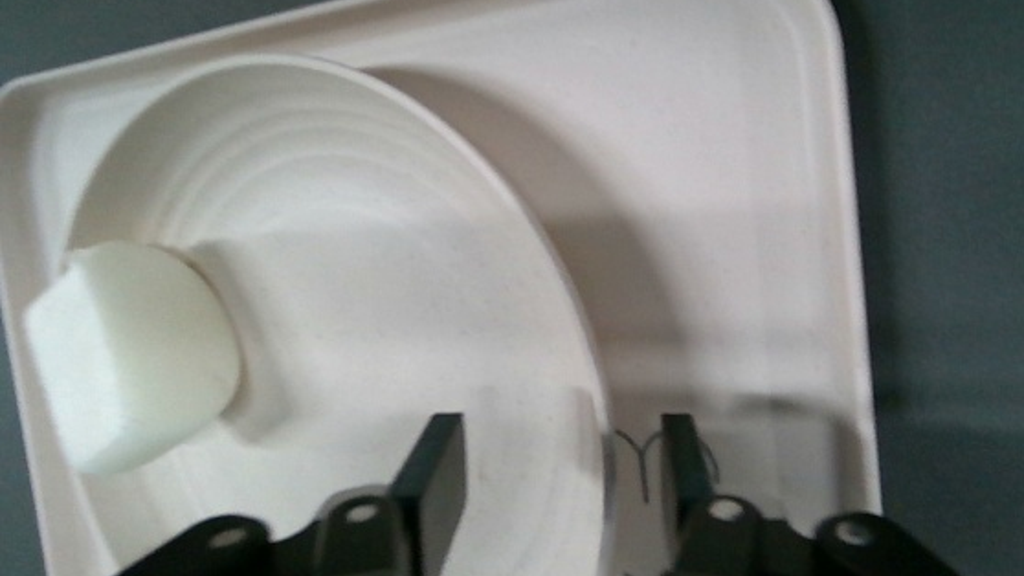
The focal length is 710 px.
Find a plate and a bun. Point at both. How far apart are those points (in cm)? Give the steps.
Plate: at (367, 246), depth ≈ 20.3 cm
Bun: at (133, 353), depth ≈ 18.9 cm
Gap in the image plane ≈ 6.5 cm
Depth gap = 20.3 - 18.9 = 1.4 cm
Straight-line distance = √(gap in the image plane² + depth gap²) = √(6.5² + 1.4²) = 6.6 cm
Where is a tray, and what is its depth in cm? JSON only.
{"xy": [734, 136], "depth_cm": 16.5}
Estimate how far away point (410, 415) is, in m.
0.204
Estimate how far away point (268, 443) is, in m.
0.224
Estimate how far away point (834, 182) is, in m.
0.156
